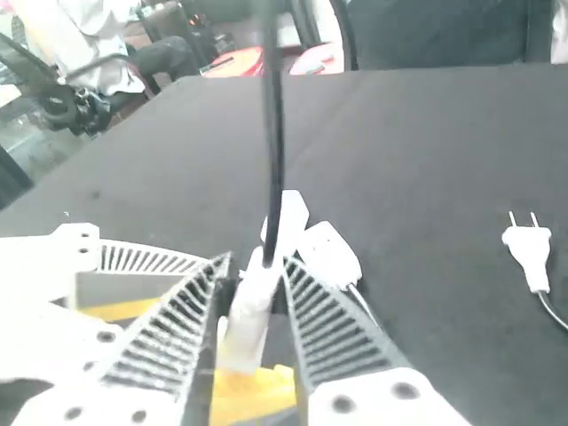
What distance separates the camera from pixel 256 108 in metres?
0.56

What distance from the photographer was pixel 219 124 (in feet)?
1.86

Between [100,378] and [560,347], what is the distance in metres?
0.22

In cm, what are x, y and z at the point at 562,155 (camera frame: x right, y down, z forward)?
(20.8, -3.8, 29.7)

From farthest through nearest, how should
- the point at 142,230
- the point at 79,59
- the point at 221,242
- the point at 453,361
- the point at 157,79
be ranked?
the point at 157,79 > the point at 79,59 > the point at 142,230 > the point at 221,242 > the point at 453,361

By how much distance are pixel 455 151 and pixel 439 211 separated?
0.248 feet

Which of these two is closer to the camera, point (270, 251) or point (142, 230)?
point (270, 251)

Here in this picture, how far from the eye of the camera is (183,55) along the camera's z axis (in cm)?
178.8

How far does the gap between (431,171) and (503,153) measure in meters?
0.06

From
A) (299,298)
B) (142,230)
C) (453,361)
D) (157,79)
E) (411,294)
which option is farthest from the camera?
(157,79)

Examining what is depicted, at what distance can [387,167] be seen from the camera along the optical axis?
358mm

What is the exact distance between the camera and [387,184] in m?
0.34

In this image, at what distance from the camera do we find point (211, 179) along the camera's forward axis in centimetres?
45.5

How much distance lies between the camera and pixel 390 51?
0.70 metres

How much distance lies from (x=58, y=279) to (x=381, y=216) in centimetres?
23.1

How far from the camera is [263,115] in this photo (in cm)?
53.9

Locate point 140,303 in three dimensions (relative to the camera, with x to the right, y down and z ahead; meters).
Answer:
(-0.054, 0.038, 0.159)

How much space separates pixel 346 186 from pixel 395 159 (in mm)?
51

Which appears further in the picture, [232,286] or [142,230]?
[142,230]

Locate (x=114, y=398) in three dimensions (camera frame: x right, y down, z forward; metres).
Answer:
(-0.030, 0.035, 0.074)

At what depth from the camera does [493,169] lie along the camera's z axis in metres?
0.31

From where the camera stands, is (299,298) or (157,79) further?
(157,79)

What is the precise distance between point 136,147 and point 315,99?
284 millimetres
